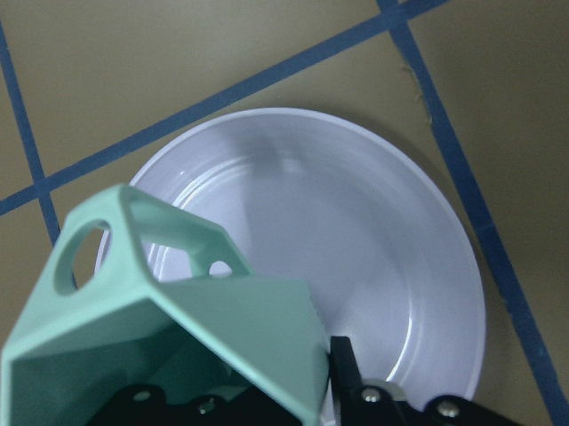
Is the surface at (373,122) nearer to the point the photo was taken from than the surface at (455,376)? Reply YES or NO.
NO.
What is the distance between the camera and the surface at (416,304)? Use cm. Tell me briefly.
Somewhere near 20.2 cm.
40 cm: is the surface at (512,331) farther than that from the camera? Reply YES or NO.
NO.
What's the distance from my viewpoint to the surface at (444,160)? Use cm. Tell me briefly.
20.6 cm from the camera.
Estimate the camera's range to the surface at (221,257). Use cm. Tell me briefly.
Roughly 20.9 cm.
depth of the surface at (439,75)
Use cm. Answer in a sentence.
The camera is 20.7 cm from the surface at (439,75).
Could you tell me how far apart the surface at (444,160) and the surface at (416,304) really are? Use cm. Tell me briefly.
Roughly 7.4 cm.
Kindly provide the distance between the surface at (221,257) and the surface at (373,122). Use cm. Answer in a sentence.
It's about 10.6 cm.
